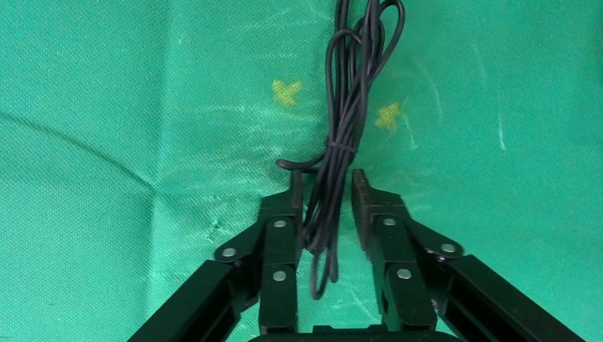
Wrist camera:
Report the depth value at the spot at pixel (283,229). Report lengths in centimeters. about 10.5 centimeters
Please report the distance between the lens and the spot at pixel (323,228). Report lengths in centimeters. about 14.5 centimeters
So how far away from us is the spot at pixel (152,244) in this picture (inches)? about 6.3 inches
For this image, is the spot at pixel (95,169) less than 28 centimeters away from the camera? yes
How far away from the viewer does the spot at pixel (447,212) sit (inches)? about 7.2 inches
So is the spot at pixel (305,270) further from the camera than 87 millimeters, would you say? yes
